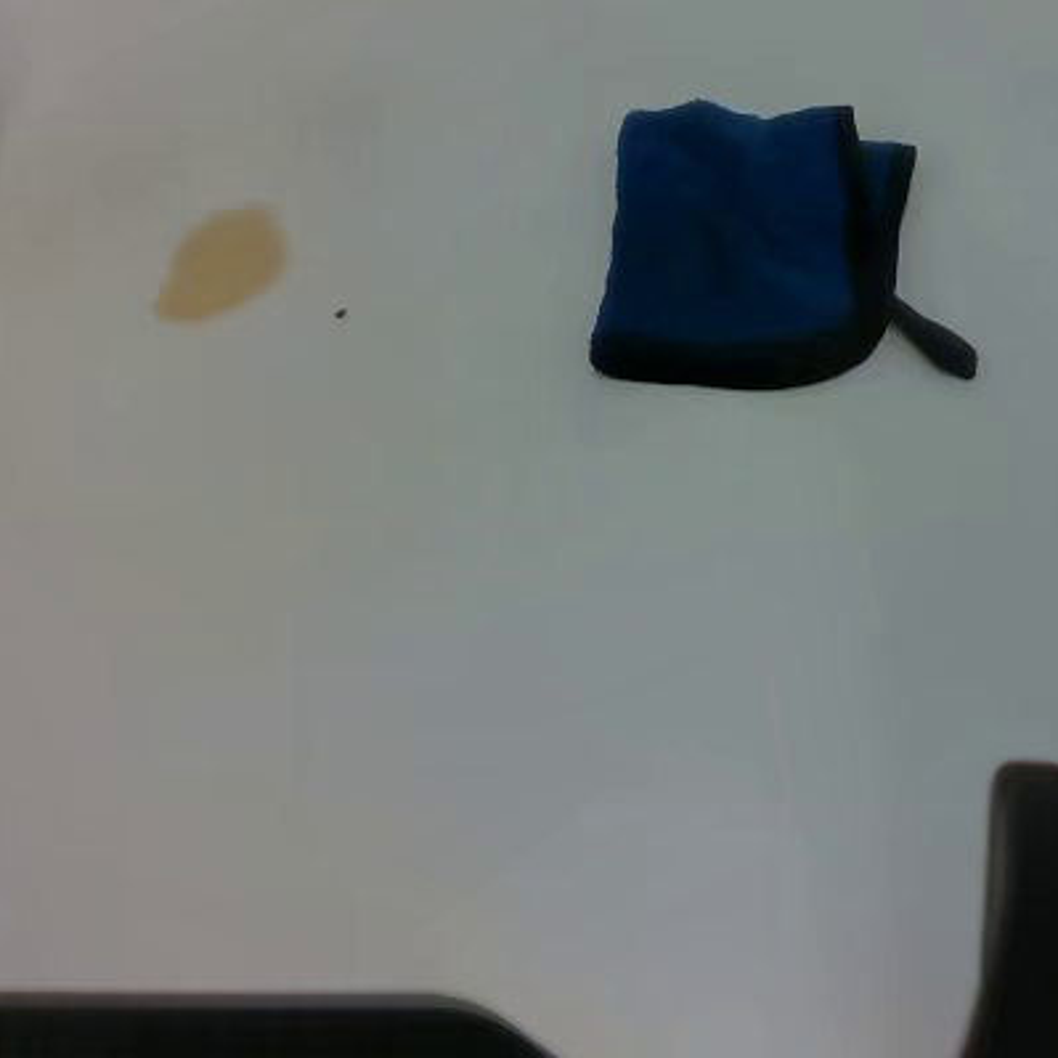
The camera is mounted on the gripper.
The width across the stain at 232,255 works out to 5.0 centimeters.
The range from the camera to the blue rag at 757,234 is 59.1 centimeters.
